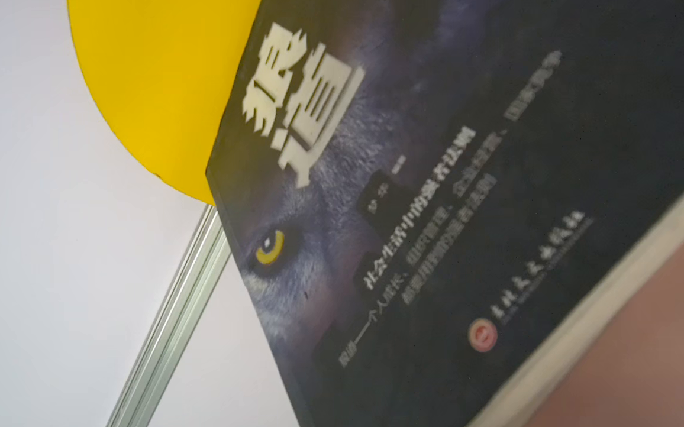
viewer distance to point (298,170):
17.3 centimeters
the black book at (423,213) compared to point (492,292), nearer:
Point (492,292)
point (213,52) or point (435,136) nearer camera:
Point (435,136)
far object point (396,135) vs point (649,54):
Point (396,135)
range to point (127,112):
21.9 centimeters
